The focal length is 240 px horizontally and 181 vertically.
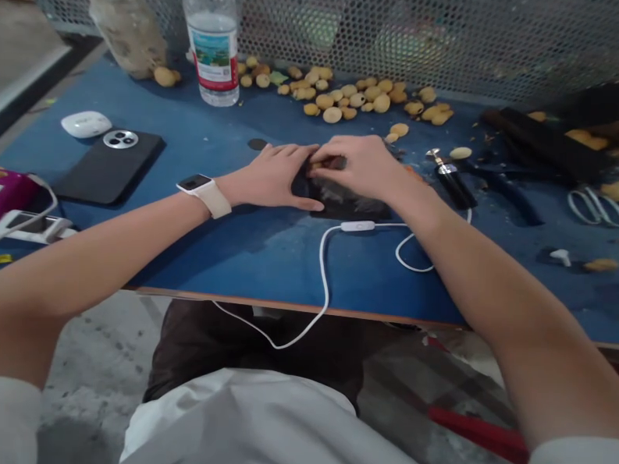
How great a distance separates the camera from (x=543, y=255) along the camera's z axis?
401mm

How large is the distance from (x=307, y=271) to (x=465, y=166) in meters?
0.367

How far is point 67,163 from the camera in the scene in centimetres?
28.6

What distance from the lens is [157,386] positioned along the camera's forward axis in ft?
1.277

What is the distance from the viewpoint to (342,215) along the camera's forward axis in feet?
1.144

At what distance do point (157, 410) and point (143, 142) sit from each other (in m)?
0.558

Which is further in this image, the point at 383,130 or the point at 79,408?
the point at 79,408

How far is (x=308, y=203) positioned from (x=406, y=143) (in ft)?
0.852

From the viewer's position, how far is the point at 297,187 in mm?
358

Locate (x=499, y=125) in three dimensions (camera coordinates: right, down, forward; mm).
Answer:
(336, -255, 504)

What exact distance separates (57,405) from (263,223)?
4.156 feet

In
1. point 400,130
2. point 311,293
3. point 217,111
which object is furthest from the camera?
point 400,130

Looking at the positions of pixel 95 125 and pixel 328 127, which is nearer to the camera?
pixel 95 125

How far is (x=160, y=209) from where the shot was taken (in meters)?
0.228

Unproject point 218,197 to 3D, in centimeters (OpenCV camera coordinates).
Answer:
(-9.5, -4.8, 24.1)

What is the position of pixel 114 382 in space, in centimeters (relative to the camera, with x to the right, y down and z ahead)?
(-73.3, 75.9, 79.6)

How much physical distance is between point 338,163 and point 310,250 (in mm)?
178

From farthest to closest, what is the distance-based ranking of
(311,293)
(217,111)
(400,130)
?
(400,130) > (217,111) > (311,293)

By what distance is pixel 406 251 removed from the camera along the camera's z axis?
0.343m

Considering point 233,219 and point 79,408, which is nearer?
point 233,219

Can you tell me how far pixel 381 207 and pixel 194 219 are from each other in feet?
0.843

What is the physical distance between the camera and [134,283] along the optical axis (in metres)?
0.243

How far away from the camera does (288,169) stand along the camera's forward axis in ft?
1.001
